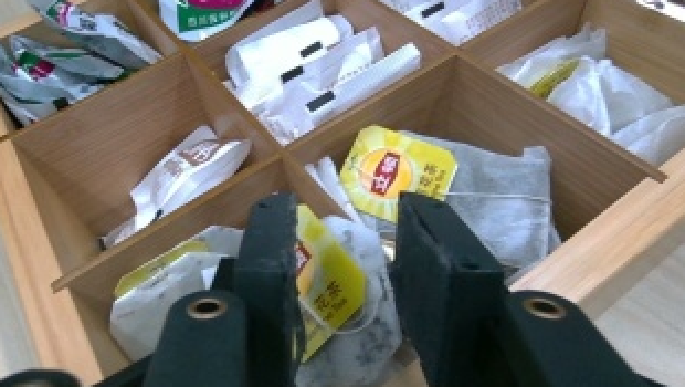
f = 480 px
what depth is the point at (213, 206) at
The point at (213, 206) sits about 0.132 m away.
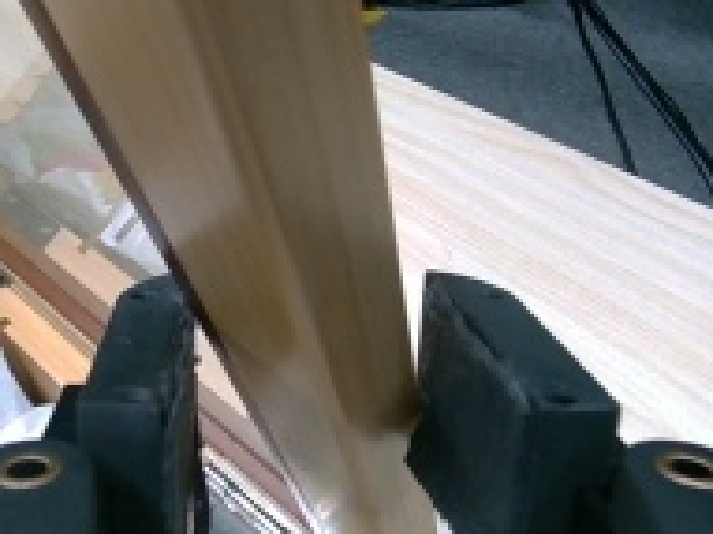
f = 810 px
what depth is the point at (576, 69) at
The point at (576, 69) sits about 1.588 m away.
